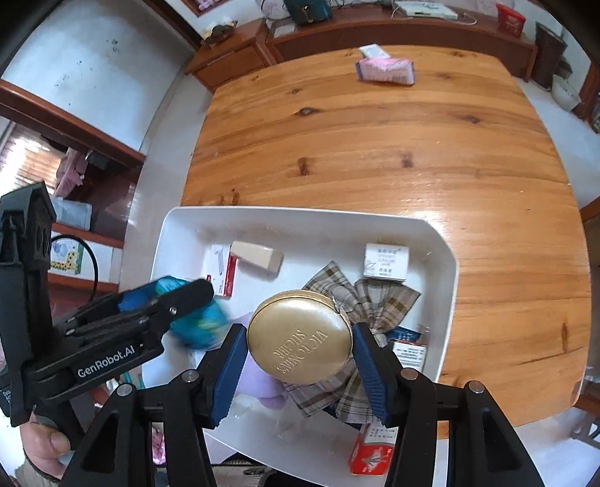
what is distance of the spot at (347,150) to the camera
28.4 cm

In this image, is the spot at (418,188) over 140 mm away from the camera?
Yes

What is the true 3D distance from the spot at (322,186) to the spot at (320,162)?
3.5 cm

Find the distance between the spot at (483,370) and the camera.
15.8 cm

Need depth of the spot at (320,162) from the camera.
29.2 cm

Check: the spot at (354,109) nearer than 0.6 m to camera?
Yes

